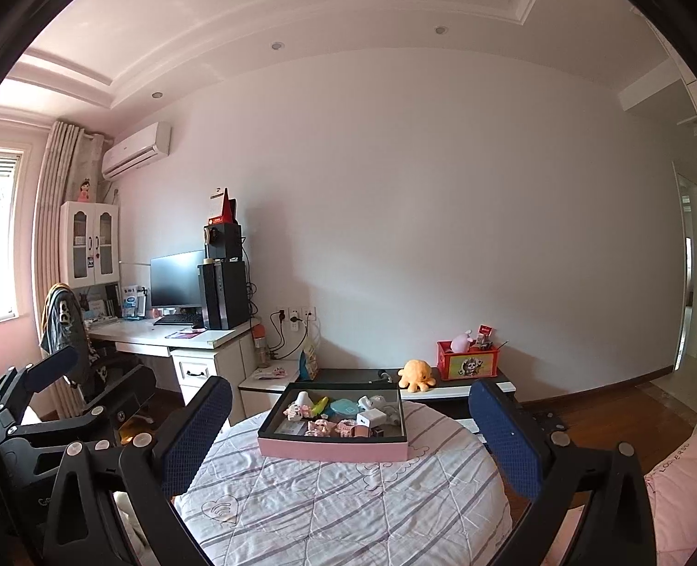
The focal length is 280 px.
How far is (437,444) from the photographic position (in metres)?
0.458

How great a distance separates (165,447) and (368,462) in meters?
0.466

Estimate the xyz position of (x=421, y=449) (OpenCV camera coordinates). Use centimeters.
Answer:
(13.7, 30.8, 45.0)

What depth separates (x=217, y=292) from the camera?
54.10 inches

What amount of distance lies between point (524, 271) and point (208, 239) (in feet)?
5.964

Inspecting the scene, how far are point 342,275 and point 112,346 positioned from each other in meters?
1.585

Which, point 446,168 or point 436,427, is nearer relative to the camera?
point 436,427

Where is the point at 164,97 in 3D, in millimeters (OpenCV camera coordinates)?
(-1480, -1541, 1571)

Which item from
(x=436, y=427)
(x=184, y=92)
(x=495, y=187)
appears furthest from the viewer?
(x=184, y=92)

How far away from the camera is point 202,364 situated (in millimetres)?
1192

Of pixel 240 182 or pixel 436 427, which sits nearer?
pixel 436 427

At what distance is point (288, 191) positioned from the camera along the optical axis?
1.633 m

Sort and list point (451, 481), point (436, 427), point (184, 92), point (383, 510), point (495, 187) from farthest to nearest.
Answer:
point (184, 92) > point (495, 187) > point (436, 427) > point (451, 481) > point (383, 510)

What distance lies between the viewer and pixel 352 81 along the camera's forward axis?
1534 mm

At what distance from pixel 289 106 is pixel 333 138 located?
1.375ft

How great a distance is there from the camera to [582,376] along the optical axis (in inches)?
56.62

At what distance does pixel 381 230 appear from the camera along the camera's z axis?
1579 mm

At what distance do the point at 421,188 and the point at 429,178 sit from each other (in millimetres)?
79

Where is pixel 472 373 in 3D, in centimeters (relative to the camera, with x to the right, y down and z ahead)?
(66.2, 47.4, 135.0)

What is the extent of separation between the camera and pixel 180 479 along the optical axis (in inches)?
2.38

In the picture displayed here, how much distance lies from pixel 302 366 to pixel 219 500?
3.863 feet

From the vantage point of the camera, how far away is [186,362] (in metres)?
1.205
